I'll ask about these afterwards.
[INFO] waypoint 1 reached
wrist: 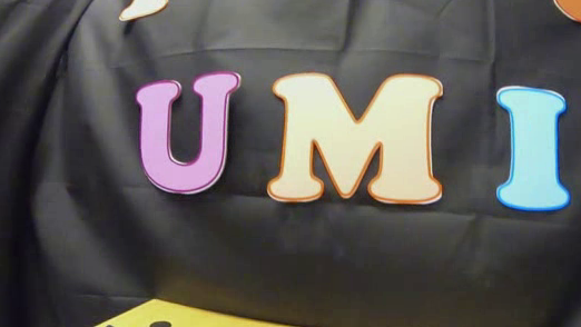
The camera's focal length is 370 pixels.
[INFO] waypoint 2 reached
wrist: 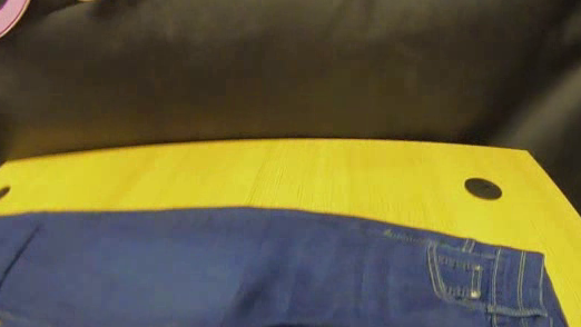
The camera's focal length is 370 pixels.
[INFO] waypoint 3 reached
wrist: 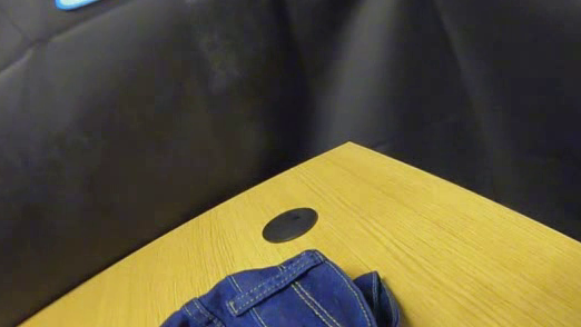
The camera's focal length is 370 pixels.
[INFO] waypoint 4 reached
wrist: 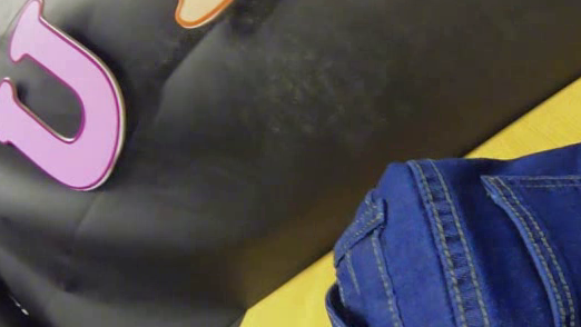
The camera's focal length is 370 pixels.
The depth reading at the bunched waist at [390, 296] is 5 inches.
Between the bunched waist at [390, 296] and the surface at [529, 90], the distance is 14 inches.
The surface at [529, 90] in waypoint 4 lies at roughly 14 inches from the camera.
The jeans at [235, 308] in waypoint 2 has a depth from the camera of 11 inches.
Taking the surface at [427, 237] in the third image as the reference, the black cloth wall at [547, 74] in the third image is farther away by 8 inches.
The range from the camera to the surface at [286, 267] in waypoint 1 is 30 inches.
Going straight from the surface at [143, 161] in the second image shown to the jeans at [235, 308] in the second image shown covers 17 inches.
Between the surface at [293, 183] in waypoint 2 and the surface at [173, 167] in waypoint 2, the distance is 9 inches.
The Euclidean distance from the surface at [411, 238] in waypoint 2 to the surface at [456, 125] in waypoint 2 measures 14 inches.
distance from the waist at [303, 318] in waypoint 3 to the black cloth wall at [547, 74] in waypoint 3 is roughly 22 inches
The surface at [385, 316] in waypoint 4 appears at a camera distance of 5 inches.
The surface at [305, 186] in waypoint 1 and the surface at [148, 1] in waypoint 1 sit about 30 inches from each other.
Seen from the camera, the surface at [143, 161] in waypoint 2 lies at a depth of 24 inches.
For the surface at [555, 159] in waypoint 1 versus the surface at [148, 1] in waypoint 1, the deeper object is the surface at [148, 1] in waypoint 1.
